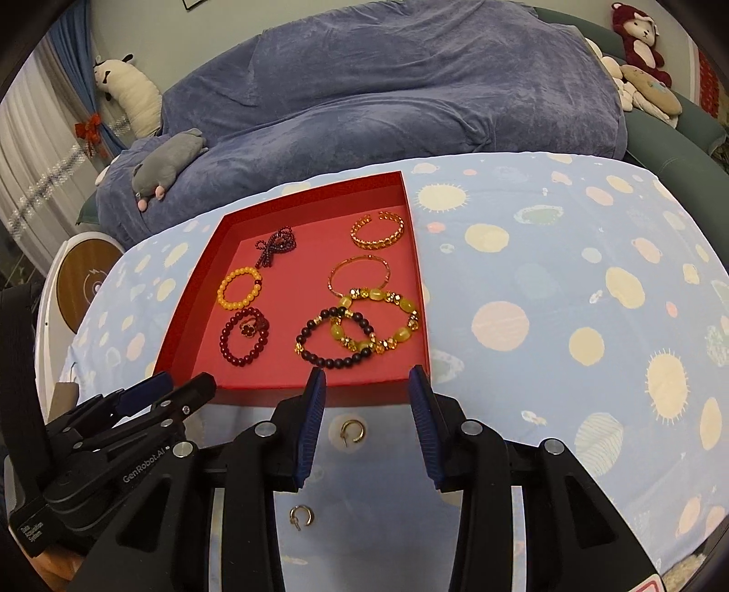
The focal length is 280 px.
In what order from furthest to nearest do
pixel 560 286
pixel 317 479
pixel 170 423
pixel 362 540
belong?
pixel 560 286
pixel 317 479
pixel 362 540
pixel 170 423

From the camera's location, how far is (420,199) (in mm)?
329

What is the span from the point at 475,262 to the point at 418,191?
0.144 metres

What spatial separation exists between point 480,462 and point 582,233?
0.984 feet

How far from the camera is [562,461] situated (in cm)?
5.8

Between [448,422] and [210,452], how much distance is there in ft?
0.255

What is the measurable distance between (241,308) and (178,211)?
90.0 cm

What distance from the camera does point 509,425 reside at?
0.531 ft

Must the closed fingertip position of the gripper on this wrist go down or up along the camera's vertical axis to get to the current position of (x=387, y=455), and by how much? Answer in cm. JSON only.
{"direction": "down", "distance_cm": 6.4}

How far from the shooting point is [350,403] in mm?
189

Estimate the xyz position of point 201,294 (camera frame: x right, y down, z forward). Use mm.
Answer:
(-187, -14, 281)

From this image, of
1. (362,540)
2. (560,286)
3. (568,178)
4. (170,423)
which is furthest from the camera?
(568,178)

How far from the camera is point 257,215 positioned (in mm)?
337

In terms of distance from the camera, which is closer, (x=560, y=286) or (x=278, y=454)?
(x=278, y=454)

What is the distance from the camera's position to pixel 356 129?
72.0cm

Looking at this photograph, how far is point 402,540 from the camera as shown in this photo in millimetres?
133

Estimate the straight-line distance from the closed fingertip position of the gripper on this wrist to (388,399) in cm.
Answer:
5.9

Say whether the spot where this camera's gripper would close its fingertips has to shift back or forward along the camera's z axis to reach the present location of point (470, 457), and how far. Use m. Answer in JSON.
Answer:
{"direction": "back", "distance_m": 0.059}

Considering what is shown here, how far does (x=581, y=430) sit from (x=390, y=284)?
20.3 centimetres

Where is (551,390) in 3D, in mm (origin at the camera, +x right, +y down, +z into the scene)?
(134, 60, 165)

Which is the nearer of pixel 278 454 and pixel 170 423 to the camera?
pixel 278 454

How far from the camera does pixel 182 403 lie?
128 mm

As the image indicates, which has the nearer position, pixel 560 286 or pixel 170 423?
pixel 170 423

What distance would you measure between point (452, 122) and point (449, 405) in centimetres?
85.1

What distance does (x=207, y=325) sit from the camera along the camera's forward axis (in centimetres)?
28.5

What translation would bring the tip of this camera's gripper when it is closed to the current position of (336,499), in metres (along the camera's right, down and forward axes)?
(-0.022, 0.095, 0.030)

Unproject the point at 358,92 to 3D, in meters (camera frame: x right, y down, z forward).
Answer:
(-0.032, -0.861, 0.896)
